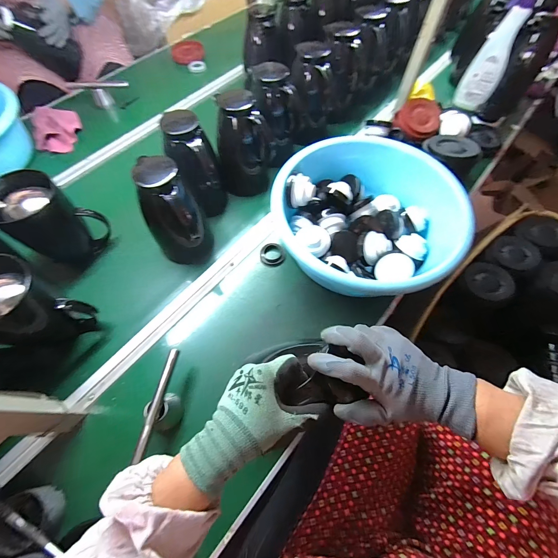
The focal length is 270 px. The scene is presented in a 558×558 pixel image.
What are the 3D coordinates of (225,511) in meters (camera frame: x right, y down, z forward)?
(-0.097, 0.415, 0.472)

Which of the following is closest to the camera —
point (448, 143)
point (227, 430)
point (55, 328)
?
point (227, 430)

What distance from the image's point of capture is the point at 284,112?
0.685 meters

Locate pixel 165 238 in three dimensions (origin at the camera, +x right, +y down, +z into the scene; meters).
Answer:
(-0.238, -0.084, 0.570)

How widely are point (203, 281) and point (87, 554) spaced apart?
461 mm

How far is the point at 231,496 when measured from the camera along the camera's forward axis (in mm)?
489

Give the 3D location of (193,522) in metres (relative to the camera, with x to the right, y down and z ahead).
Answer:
(-0.076, 0.217, 0.234)

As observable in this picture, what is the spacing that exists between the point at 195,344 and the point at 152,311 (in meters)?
0.159

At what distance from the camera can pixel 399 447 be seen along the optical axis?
1.242 ft

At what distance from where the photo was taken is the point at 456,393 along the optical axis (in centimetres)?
29.6

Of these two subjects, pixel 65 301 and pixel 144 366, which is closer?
pixel 65 301

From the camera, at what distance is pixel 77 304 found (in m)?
0.496

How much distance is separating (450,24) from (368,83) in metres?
0.620

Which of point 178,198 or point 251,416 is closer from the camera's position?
point 251,416

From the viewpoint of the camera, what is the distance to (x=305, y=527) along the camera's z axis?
1.087ft

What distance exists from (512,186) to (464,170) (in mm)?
1244

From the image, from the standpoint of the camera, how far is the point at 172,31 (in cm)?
107.3

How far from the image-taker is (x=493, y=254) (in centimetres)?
74.7

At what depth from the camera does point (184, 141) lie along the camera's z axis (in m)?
0.544

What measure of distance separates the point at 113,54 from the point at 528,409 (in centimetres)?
147.2

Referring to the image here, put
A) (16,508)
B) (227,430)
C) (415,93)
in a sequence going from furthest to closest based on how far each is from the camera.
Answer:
1. (415,93)
2. (16,508)
3. (227,430)

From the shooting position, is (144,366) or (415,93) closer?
(144,366)

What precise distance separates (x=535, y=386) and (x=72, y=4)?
1.482 m
